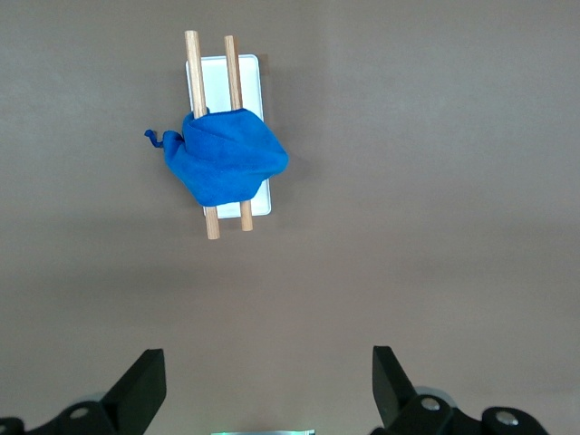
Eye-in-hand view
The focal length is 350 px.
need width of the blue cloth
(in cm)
About 12.7 cm
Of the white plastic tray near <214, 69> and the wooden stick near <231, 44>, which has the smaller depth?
The wooden stick
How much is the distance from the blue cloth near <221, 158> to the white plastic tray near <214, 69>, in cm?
About 18.6 cm
